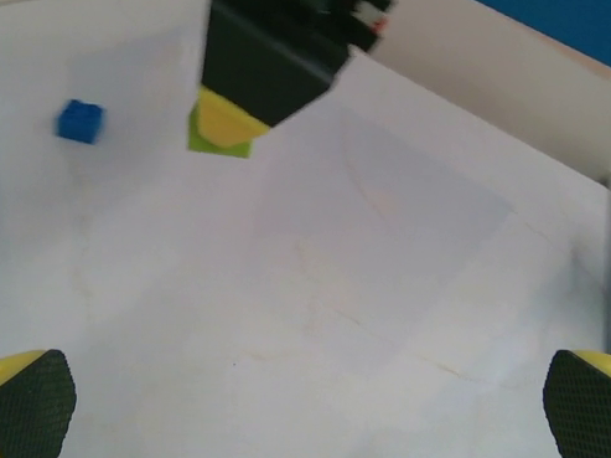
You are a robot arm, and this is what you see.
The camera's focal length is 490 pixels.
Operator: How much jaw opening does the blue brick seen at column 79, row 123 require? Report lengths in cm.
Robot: 3.4
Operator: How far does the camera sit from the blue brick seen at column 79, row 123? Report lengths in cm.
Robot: 40.8
